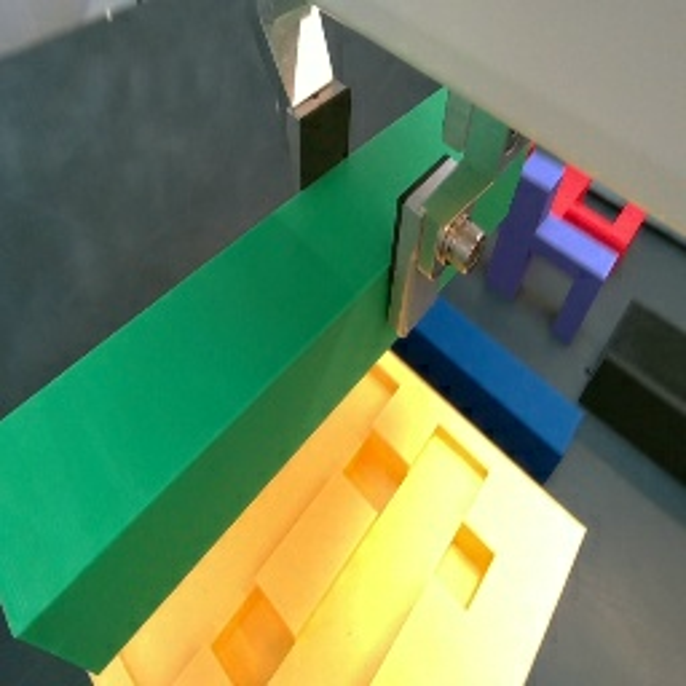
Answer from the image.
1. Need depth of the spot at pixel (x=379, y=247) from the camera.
Around 13cm
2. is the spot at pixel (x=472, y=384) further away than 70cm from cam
No
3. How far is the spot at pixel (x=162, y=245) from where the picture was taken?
Around 36cm
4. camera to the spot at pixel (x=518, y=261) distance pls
Around 39cm
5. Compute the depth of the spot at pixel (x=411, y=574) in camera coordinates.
Around 25cm
